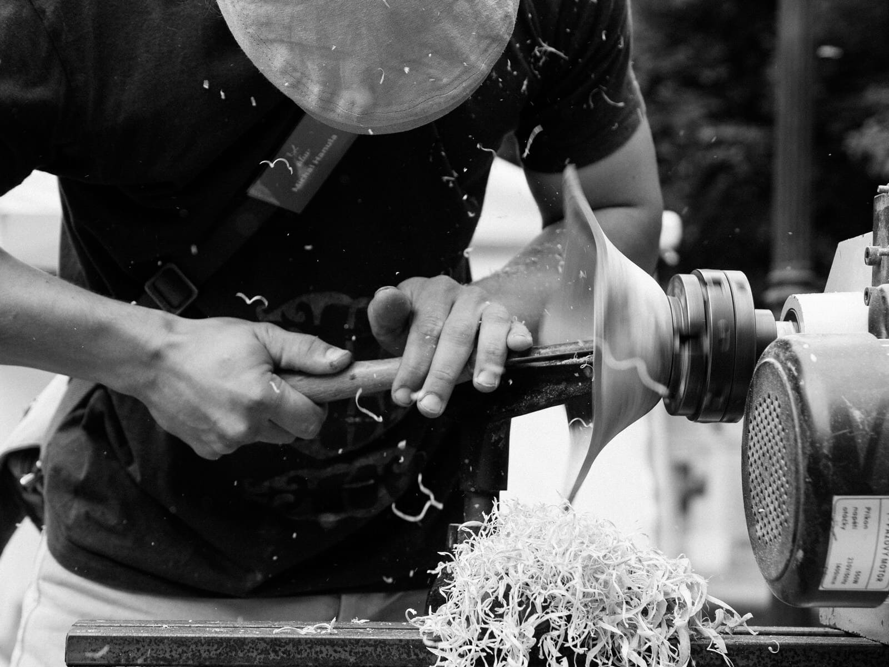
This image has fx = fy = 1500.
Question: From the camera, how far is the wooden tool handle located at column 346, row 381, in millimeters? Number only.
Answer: 1285

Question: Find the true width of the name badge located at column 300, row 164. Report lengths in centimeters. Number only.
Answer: 5.2

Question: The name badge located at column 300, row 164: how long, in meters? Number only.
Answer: 0.092

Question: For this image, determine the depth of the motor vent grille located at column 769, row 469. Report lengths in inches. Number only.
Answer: 42.6

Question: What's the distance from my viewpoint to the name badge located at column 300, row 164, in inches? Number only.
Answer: 54.6

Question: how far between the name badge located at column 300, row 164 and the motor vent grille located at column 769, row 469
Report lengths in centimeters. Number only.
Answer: 53.9

